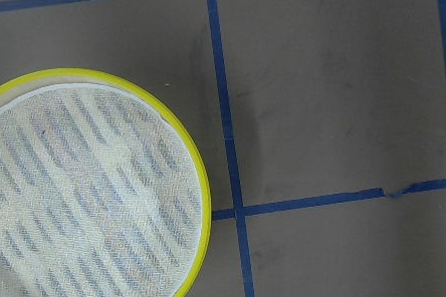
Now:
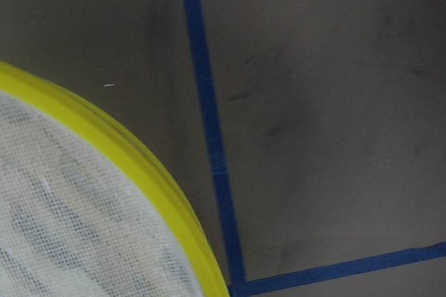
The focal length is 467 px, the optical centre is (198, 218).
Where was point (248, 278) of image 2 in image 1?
[244, 204]
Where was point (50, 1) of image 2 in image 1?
[137, 37]
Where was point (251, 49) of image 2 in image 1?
[250, 68]
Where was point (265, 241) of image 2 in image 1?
[255, 182]
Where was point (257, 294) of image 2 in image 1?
[249, 215]
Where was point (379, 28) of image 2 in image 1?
[325, 59]
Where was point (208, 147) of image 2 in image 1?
[223, 124]
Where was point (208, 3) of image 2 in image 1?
[226, 41]
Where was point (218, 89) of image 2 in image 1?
[230, 90]
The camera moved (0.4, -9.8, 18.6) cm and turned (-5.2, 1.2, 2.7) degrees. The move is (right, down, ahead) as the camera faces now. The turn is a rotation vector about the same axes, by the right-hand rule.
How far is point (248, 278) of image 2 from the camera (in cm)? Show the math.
In image 1: (244, 204)
Lens distortion: small
With the camera's turn undone = (244, 204) rotated by (5.2, -1.2, -2.7) degrees = (233, 159)
Disparity in y = 159 - 278 = -119 px
Pixels from centre = 159 - 218 = -59 px
Depth = (focal length · move down - pixels from centre · move ahead) / disparity = (467 · (-9.8) - (-59) · 18.6) / (-119) = (-4576.6 - (-1097.4)) / (-119) = -3479.2 / (-119) = 29.2 cm
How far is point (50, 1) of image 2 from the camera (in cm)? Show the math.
In image 1: (137, 37)
Lens distortion: small
With the camera's turn undone = (137, 37) rotated by (5.2, -1.2, -2.7) degrees = (114, -11)
Disparity in x = 114 - 50 = 64 px
Pixels from centre = 114 - 198 = -84 px
Depth = (focal length · move right - pixels from centre · move ahead) / disparity = (467 · 0.4 - (-84) · 18.6) / 64 = (186.8 - (-1562.4)) / 64 = 1749.2 / 64 = 27.3 cm
